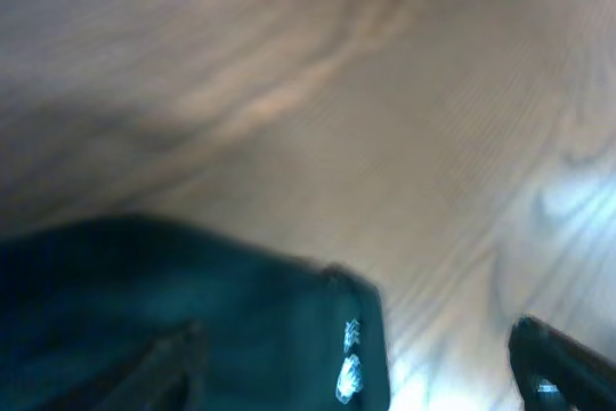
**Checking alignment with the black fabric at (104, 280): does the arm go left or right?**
Left.

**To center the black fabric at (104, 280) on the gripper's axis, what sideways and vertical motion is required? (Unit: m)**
Left 0.127 m, down 0.042 m.

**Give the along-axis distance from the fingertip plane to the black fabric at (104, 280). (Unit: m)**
Roughly 0.078 m.

